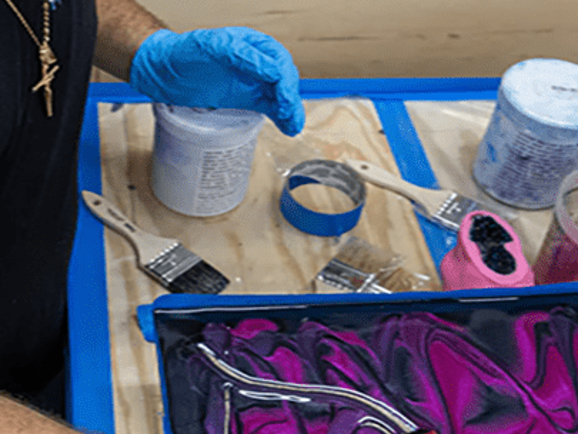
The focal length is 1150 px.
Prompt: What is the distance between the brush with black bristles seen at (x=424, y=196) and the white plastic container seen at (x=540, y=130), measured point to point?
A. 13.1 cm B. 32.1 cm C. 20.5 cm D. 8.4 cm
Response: A.

